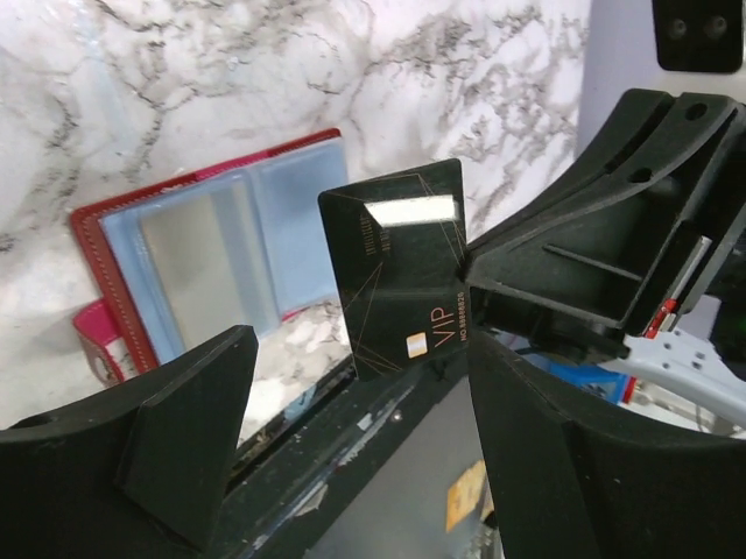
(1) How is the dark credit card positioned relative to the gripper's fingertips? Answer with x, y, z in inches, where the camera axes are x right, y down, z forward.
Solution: (0.5, -1.5, 0.6)
